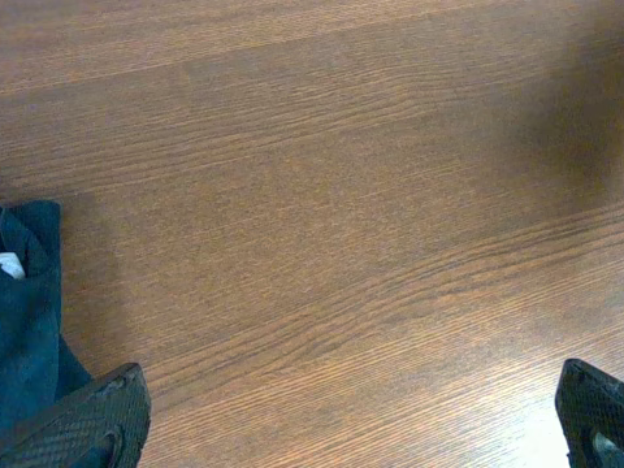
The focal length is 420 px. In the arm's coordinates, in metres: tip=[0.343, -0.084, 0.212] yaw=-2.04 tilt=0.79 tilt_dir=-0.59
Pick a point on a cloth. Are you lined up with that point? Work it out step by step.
Cloth: pixel (9, 365)
Going straight down, the gripper lands at: (316, 379)
Gap right in the picture: about -0.173 m
Gap up in the picture: about 0.005 m
Picture right, in the arm's axes = (cos(yaw), sin(yaw)) = (cos(-2.04), sin(-2.04)) = (-0.452, -0.892)
Picture up, in the arm's axes = (-sin(yaw), cos(yaw)) = (0.892, -0.452)
Move = gap right * picture right + gap up * picture up = -0.173 * (-0.452, -0.892) + 0.005 * (0.892, -0.452) = (0.083, 0.152) m
Target = tip + move = (0.343, -0.084) + (0.083, 0.152) = (0.426, 0.068) m
Distance to move = sqrt(0.083^2 + 0.152^2) = 0.173 m
Lined up (within 0.02 m)? 0.173 >= 0.02, so no
